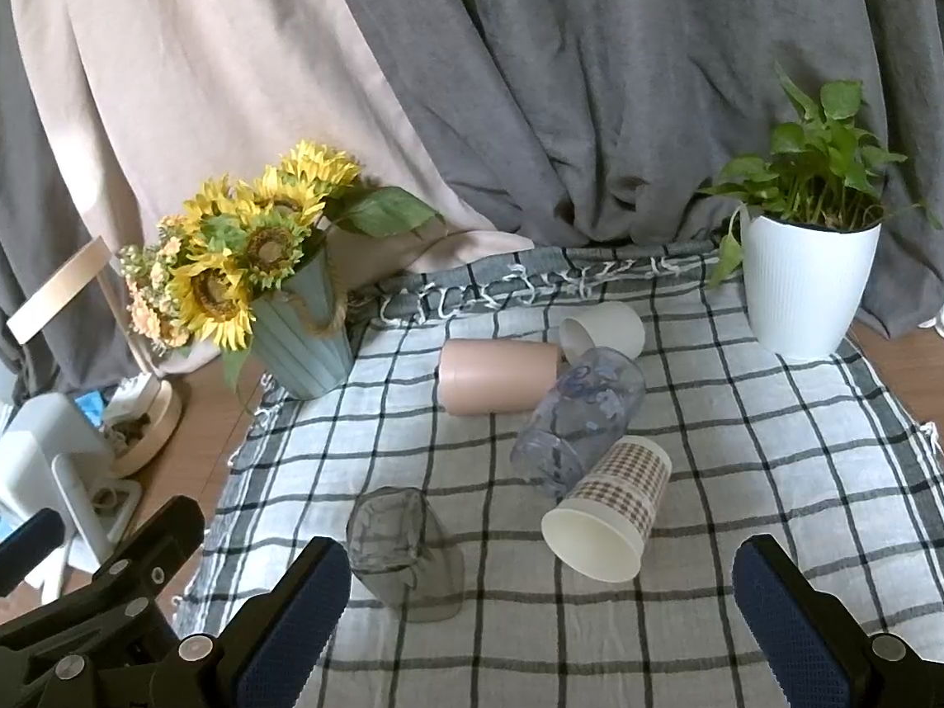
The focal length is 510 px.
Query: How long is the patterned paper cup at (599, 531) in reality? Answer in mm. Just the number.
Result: 105
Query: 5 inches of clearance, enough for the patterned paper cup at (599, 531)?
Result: Yes.
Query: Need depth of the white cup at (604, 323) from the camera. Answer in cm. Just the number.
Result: 46.3
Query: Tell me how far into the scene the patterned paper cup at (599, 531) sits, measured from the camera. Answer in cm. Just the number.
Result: 31.5
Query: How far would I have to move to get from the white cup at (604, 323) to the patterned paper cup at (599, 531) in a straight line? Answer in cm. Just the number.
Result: 21.5
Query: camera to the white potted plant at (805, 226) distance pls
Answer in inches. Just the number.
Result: 14.3
